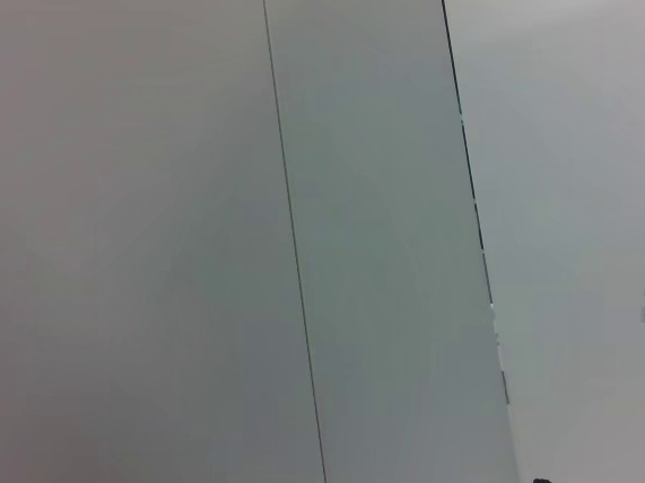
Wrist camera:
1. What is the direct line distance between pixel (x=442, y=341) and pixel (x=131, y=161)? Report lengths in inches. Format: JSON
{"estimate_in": 18.5}
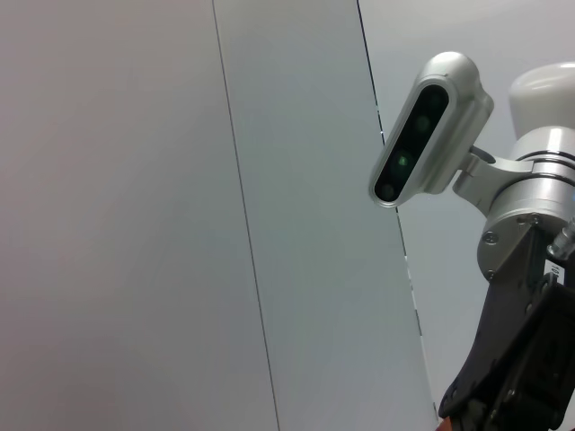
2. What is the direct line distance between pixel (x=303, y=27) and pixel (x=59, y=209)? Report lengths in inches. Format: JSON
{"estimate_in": 19.7}
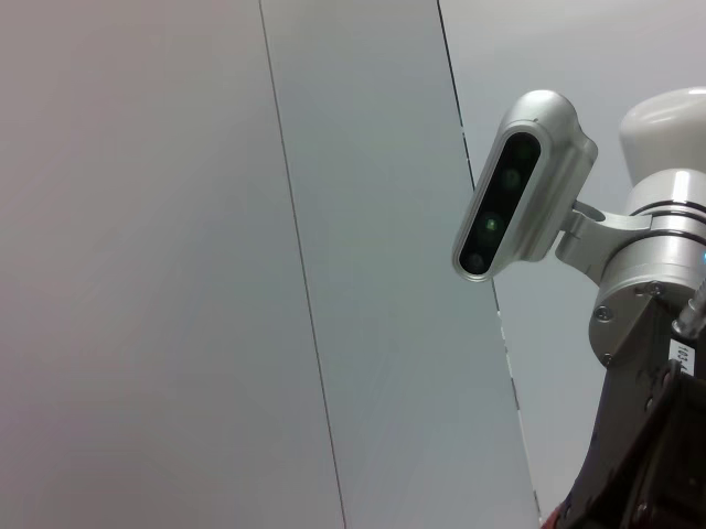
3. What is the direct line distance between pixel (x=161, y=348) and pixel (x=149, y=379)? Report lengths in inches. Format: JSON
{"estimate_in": 1.0}
